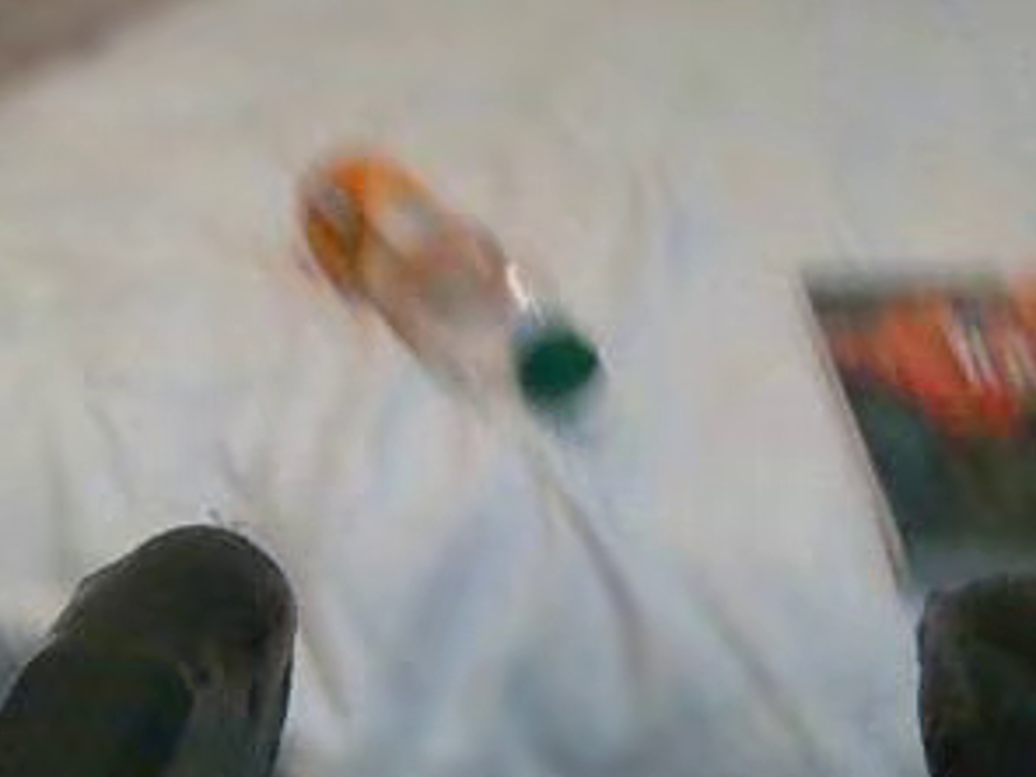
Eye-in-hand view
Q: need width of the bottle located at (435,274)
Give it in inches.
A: 2.3 inches
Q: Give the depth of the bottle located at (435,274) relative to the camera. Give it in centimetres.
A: 59.0 centimetres
